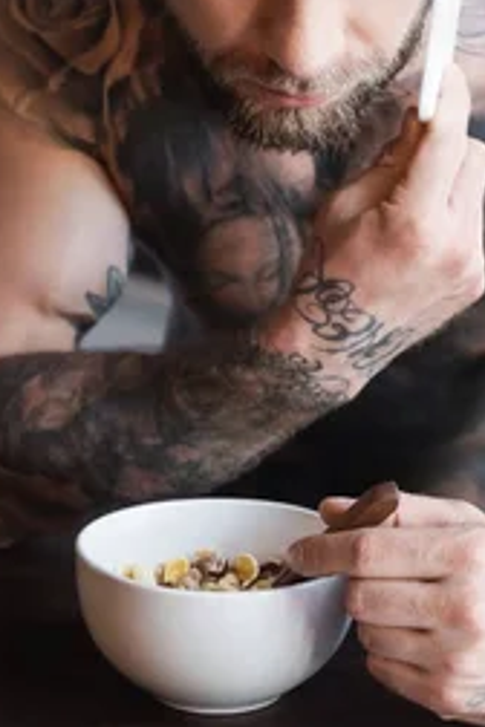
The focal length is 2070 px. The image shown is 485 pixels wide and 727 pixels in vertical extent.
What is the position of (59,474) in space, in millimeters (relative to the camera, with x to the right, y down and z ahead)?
(-109, 66, 1251)

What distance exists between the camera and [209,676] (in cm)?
97

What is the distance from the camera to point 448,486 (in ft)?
4.62

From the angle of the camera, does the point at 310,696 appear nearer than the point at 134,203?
Yes

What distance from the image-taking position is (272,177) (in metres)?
1.35

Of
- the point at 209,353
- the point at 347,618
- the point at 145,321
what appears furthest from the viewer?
the point at 145,321

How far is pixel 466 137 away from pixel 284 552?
0.28 metres

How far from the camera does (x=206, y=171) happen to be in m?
1.35

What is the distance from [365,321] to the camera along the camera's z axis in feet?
3.84

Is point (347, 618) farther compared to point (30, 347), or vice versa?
point (30, 347)

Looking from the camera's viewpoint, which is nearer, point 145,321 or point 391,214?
point 391,214

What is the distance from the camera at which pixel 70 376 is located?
1.28 m

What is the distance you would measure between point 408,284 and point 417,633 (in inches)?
10.0

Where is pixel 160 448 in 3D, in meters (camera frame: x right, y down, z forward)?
(-0.05, 0.05, 1.23)

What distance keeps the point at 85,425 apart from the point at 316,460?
219mm

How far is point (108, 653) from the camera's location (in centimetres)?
101

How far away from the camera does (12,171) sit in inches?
53.0

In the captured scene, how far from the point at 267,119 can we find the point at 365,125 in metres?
0.10

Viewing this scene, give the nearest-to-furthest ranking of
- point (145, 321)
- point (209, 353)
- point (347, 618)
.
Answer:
point (347, 618)
point (209, 353)
point (145, 321)

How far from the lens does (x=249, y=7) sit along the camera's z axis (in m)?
1.12

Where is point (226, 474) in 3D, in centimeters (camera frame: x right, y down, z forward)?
(-1, 7, 123)

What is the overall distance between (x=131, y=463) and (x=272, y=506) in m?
0.18
